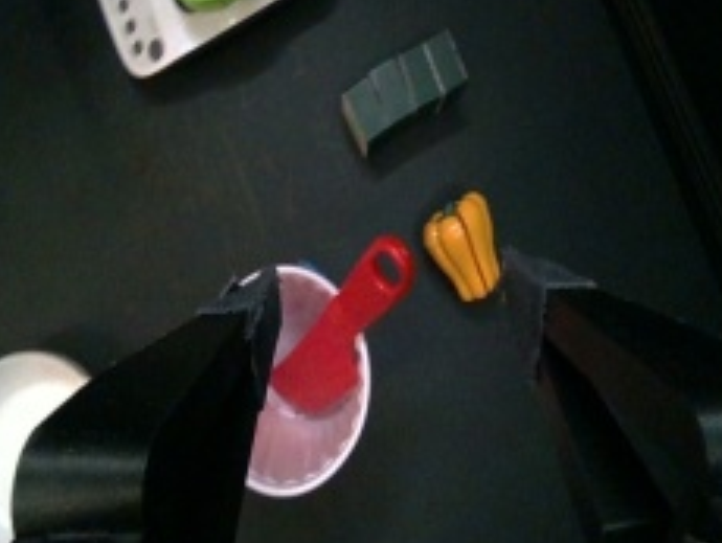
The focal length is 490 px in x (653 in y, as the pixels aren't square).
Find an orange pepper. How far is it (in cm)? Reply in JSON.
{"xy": [466, 243], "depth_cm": 36.7}
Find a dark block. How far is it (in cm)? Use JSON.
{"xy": [403, 92], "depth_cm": 38.7}
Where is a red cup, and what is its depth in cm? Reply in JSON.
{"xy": [306, 453], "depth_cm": 31.5}
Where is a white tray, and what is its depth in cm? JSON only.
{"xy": [133, 23], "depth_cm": 39.5}
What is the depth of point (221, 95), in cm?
42.2
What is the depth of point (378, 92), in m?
0.386
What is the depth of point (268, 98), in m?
0.423
